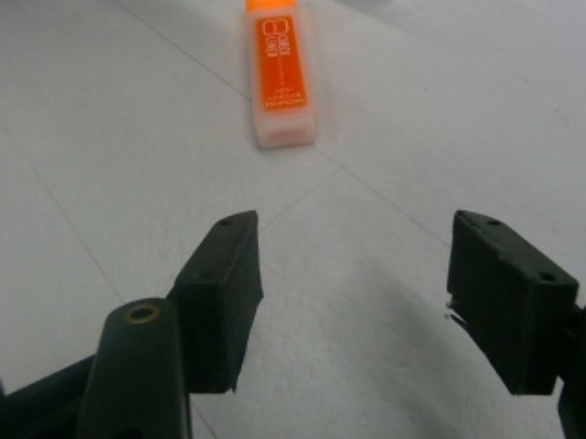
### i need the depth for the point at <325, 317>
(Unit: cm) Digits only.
12.6

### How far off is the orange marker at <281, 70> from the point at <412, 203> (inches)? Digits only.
3.2

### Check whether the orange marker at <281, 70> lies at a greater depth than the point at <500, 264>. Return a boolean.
true

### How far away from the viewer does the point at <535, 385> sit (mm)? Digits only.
68

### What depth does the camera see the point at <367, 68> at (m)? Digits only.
0.192

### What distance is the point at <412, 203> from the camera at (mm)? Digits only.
146

